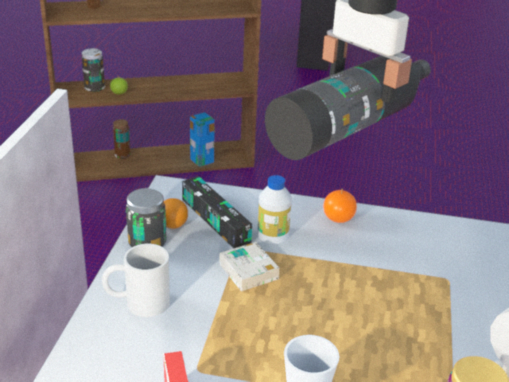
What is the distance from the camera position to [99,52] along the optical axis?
2.744 m

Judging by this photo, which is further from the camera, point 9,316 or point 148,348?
point 9,316

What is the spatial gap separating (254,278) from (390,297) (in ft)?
0.747

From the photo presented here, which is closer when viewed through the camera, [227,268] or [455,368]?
[455,368]

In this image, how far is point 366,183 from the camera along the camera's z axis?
2938 millimetres

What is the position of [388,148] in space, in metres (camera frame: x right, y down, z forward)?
(0.558, -0.177, 3.178)

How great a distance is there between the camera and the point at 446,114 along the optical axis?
3461 mm

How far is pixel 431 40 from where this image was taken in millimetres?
4226

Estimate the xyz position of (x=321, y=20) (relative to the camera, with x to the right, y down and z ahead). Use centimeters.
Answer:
(32.5, -82.6, 369.3)

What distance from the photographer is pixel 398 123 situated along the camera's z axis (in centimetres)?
337.0

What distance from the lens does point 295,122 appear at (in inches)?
39.76

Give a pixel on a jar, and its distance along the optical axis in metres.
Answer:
(145,218), 1.305 metres

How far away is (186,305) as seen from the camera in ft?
4.059

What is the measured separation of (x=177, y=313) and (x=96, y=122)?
2188 mm

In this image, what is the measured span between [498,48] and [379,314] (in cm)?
328.6

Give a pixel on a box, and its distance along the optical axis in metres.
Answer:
(217,212), 1.384 metres

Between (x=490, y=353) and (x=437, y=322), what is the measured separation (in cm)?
9.6

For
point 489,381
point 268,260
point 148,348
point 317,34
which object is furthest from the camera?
point 317,34

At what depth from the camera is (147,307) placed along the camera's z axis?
1200mm
